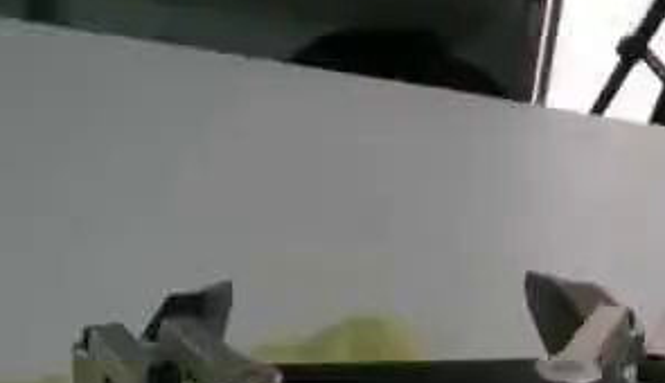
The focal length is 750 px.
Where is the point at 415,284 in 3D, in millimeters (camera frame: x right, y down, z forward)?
(32, 35, 284)

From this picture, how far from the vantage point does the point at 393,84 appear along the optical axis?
1.340 feet

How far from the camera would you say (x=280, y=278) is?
287mm

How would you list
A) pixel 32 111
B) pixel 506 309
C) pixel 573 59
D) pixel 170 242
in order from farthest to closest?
pixel 573 59 → pixel 32 111 → pixel 170 242 → pixel 506 309

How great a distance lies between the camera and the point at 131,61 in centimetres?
43.1

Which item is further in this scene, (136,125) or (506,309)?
(136,125)

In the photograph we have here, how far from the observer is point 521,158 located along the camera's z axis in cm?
35.1

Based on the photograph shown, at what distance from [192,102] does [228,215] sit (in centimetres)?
10.0

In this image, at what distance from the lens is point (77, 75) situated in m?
0.418

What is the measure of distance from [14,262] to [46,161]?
7.0 cm

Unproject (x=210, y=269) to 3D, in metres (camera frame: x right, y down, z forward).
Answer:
(-0.046, 0.029, 0.292)

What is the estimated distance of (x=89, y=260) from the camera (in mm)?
296

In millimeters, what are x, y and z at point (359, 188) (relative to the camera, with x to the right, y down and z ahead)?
(12, -2, 333)

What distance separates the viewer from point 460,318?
0.883ft

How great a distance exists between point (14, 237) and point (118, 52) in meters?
0.168

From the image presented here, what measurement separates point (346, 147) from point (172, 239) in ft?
0.319

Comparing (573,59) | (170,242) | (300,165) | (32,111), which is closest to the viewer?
(170,242)

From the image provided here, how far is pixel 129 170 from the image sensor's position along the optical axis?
0.344m

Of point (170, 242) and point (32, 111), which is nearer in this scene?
point (170, 242)

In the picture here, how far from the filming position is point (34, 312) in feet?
0.899

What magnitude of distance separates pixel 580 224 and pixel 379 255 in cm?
8.7
